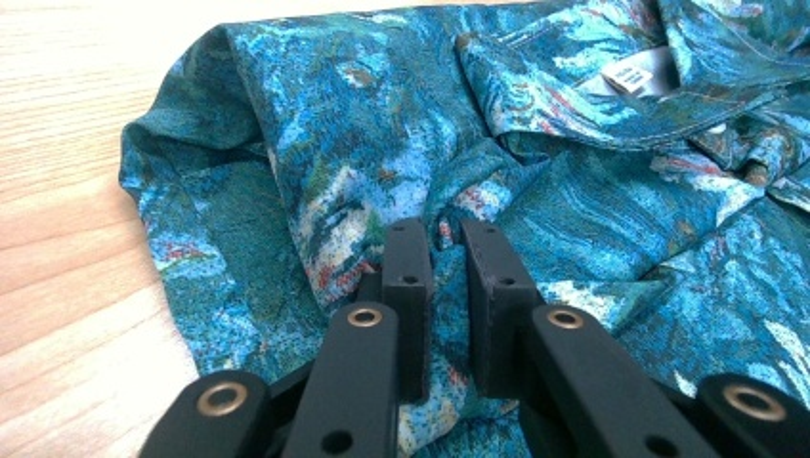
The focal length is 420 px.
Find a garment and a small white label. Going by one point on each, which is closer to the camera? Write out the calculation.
Garment: at (335, 124), depth ≈ 9.0 cm
Small white label: at (625, 77), depth ≈ 17.7 cm
Comparison: 9.0 < 17.7
Closer to the camera: garment
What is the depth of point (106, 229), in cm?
10.3
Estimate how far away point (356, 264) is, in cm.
8.8
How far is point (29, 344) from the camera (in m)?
0.087
